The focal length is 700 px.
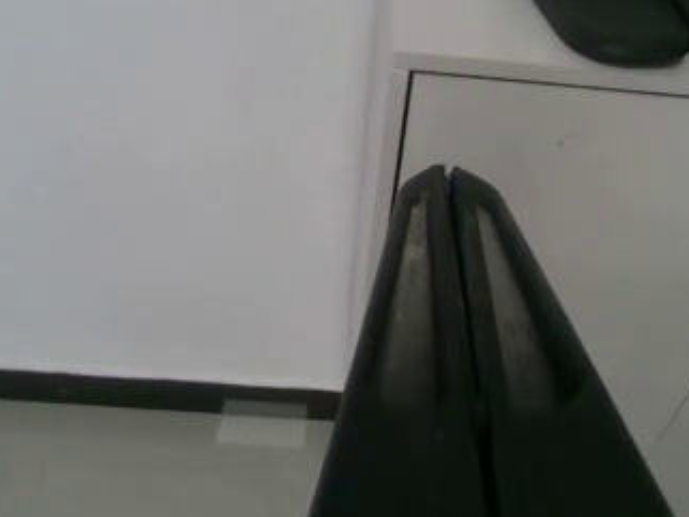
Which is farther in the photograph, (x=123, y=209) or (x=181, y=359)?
(x=181, y=359)

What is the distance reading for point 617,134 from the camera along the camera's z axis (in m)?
0.38

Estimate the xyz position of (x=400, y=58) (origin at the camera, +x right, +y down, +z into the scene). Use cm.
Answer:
(2.8, -10.1, 34.6)

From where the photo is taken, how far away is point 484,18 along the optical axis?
384mm

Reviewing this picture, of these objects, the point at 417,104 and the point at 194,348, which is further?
the point at 194,348

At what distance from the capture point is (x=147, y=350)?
3.412 feet

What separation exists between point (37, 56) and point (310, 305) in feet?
1.48

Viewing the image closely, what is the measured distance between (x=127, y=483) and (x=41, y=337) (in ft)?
0.81

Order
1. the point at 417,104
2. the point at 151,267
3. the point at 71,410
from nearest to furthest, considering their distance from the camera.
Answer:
1. the point at 417,104
2. the point at 151,267
3. the point at 71,410

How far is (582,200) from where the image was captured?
0.41m

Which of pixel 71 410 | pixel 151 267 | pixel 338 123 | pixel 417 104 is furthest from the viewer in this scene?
pixel 71 410

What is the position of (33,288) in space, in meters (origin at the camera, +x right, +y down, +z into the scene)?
(-0.414, 0.039, 0.954)

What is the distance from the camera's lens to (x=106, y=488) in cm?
105.0

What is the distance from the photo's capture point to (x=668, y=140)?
38.2cm

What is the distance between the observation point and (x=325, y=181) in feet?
2.66

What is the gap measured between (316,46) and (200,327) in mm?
471

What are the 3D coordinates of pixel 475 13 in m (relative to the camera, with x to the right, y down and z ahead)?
(0.074, -0.140, 0.388)

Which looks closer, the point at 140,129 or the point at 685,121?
the point at 685,121

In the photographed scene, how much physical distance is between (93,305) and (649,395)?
72.1 centimetres

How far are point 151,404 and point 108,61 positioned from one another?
0.59 meters

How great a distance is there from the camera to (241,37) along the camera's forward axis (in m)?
0.69

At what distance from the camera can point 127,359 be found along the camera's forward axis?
105.7cm

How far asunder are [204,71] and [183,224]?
216 mm
